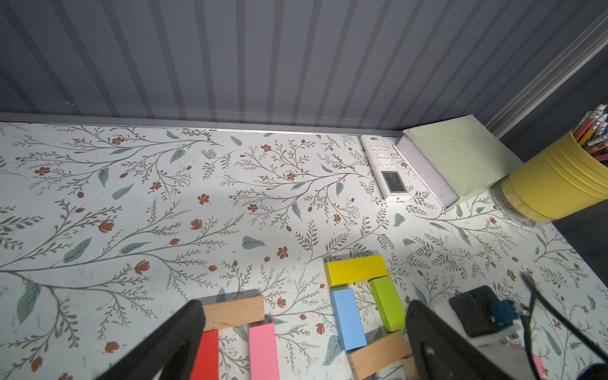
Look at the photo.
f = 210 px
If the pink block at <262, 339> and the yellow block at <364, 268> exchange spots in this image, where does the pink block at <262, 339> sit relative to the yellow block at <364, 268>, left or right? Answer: right
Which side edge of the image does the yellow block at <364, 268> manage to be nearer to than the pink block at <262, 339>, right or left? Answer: right
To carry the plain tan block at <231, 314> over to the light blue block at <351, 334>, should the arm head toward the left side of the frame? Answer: no
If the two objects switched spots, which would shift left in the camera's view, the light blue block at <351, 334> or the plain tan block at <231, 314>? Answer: the light blue block
